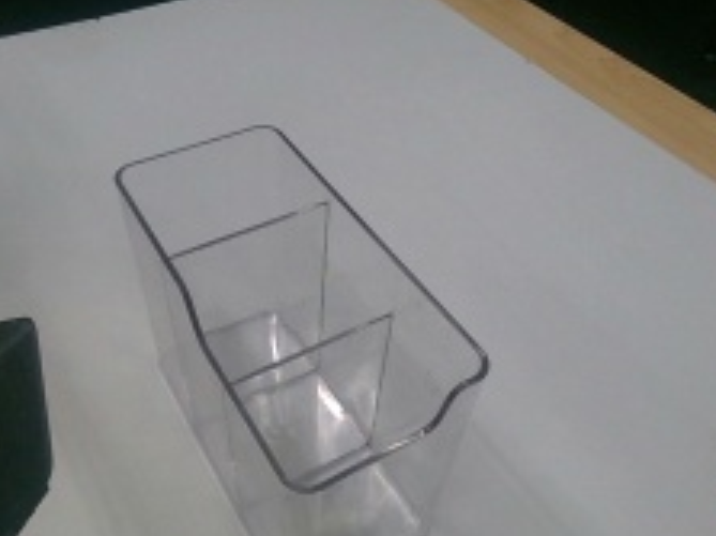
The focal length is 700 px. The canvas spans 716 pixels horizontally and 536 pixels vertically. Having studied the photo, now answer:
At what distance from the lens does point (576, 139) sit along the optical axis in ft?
1.484

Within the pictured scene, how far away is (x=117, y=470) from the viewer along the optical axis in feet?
0.864

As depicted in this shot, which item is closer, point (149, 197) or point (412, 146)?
point (149, 197)

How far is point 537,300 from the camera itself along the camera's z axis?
13.80 inches

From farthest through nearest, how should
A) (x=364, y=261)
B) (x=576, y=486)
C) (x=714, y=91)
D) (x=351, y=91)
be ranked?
(x=714, y=91)
(x=351, y=91)
(x=576, y=486)
(x=364, y=261)

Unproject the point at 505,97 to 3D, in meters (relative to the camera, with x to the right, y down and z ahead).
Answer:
(0.098, -0.114, 0.482)

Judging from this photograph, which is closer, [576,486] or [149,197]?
[149,197]

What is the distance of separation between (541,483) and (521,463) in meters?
0.010

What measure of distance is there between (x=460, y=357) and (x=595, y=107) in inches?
13.30

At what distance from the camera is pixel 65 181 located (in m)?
0.385

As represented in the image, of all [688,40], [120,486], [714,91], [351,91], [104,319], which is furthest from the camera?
[714,91]

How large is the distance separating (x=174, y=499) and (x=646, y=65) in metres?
1.739

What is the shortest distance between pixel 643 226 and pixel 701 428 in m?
0.131

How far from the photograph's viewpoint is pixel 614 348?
333 millimetres

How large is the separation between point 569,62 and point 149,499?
46.0 cm

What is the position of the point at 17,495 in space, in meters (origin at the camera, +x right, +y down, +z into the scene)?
(-0.039, 0.026, 0.076)

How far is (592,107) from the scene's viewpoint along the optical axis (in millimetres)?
479

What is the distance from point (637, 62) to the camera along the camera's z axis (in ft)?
5.665

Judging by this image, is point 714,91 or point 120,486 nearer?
point 120,486

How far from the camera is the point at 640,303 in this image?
13.97 inches

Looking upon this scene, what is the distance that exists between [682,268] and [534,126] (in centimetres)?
13.5

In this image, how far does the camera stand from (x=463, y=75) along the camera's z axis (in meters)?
0.499

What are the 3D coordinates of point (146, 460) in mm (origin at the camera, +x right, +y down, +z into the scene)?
(-84, 76, 268)
